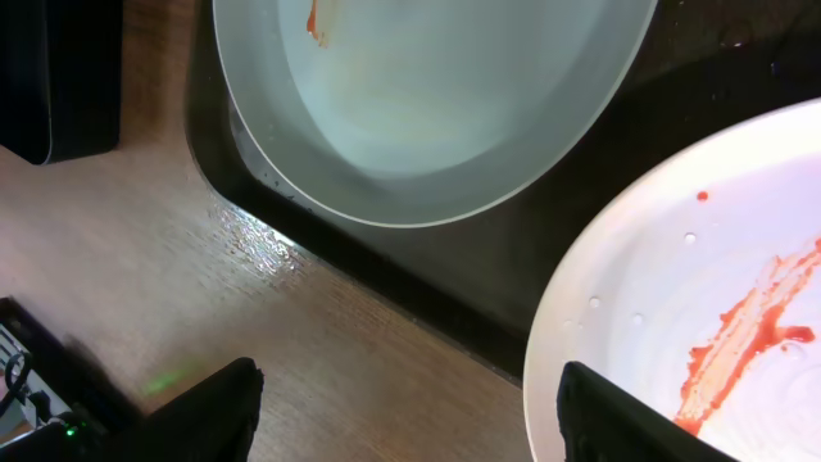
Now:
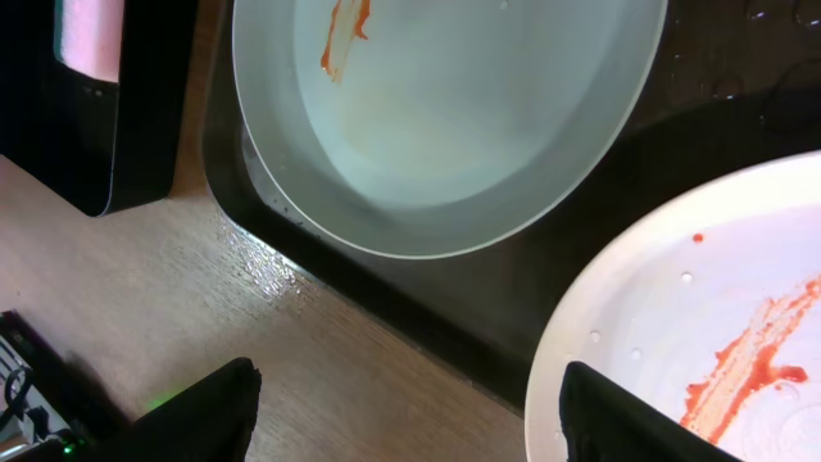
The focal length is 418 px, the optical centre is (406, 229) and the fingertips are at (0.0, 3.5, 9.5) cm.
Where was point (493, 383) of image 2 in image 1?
[491, 353]
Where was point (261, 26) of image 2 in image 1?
out of view
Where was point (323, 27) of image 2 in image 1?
out of view
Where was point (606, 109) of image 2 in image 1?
[604, 63]
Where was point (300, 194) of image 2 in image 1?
[291, 167]
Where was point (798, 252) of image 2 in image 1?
[807, 207]
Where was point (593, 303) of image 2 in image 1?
[592, 267]
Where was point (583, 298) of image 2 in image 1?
[581, 263]
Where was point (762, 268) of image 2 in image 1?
[769, 226]
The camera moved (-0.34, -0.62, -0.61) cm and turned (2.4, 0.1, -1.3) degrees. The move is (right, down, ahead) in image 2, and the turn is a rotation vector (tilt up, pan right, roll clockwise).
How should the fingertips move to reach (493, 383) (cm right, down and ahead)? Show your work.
Same point in image 1: (491, 353)
Lens distortion: small
Without the rotation = (491, 353) rotated by (-2.4, -0.1, 1.3) degrees = (488, 374)
Shift in y = 374 - 383 = -9 px, too small to triangulate
Depth ~ 19.0 cm
Right of the camera = (x - centre x) * depth / focal length = (493 - 406) * 19.0 / 418 = 4.0 cm
Down from the camera = (y - centre y) * depth / focal length = (383 - 229) * 19.0 / 418 = 7.0 cm
From the fingertips = (right, down, depth) - fingertips = (4.0, 7.0, 19.0) - (0.0, 3.5, 9.5) = (4.0, 3.5, 9.5) cm
Between the fingers? no
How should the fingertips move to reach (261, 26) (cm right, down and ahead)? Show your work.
Same point in image 1: out of view, so can't triangulate
Depth ~ 21.5 cm
Right of the camera ~ -7.6 cm
Down from the camera ~ -10.6 cm
From the fingertips = (right, down, depth) - fingertips = (-7.6, -10.6, 21.5) - (0.0, 3.5, 9.5) = (-7.6, -14.1, 12.0) cm
Between the fingers? no
